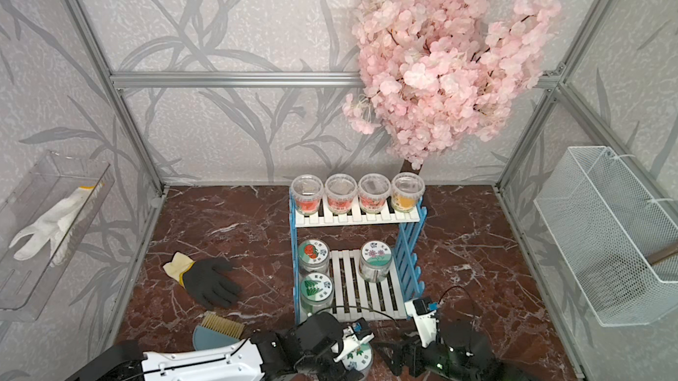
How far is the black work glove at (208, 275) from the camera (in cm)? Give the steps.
Edge pixels: (191, 293), (224, 257)
Physical size ≈ 13.2 cm
Apparent size = sqrt((224 - 191)^2 + (293 - 257)^2) = 49 px
Focal length ≈ 360 px
Distance = focal length * physical size / apparent size = 360 * 13.2 / 49 = 97.0 cm
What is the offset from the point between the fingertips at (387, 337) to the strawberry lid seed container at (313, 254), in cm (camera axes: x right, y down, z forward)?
-16.1, -16.7, 13.8
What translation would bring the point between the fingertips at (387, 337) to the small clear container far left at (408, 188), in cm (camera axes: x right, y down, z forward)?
3.8, -32.6, -3.1
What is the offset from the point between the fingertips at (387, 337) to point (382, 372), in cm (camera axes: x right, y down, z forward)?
-0.1, 9.9, 4.9
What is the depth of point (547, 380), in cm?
83.7
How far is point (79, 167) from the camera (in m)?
0.885
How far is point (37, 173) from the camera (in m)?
0.735
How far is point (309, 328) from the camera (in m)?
0.613
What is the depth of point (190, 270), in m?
1.008
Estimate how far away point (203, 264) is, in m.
1.024
